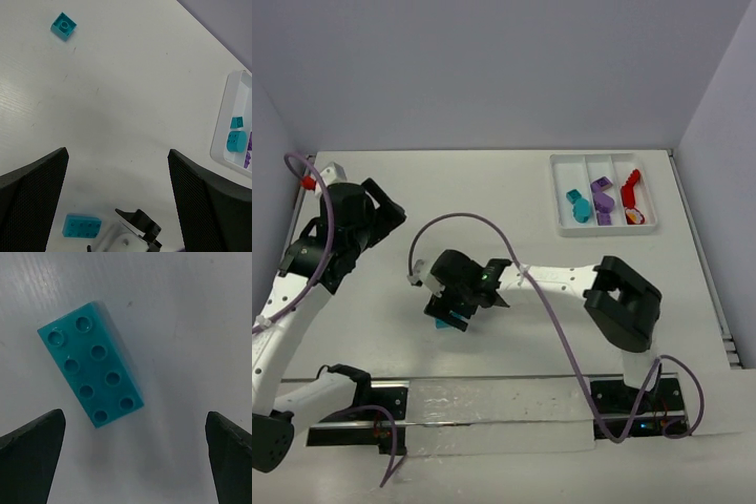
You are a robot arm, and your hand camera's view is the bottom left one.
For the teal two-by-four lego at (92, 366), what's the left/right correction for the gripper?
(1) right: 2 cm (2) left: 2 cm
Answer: (2) left: 2 cm
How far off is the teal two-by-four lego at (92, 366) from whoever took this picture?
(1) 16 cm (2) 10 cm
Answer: (1) 16 cm
